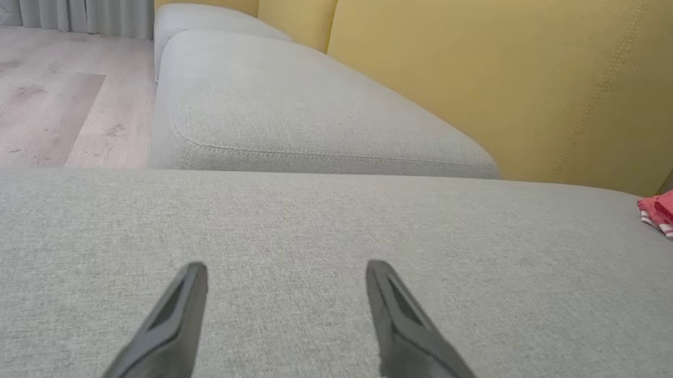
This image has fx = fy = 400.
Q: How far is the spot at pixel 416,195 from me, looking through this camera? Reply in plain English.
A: The range from the camera to the spot at pixel 416,195 is 36.7 cm.
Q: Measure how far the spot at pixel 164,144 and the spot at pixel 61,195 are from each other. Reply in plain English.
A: The 3D distance between the spot at pixel 164,144 and the spot at pixel 61,195 comes to 31.7 cm.
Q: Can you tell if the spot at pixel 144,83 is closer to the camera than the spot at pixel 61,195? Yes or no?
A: No.
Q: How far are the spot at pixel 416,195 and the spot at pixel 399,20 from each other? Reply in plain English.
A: Going straight from the spot at pixel 416,195 to the spot at pixel 399,20 covers 90.3 cm.
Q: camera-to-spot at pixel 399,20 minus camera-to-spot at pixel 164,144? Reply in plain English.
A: Depth-wise, the spot at pixel 399,20 exceeds the spot at pixel 164,144 by 59.6 cm.
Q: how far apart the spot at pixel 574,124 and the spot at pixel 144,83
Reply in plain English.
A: Going straight from the spot at pixel 574,124 to the spot at pixel 144,83 covers 191.9 cm.
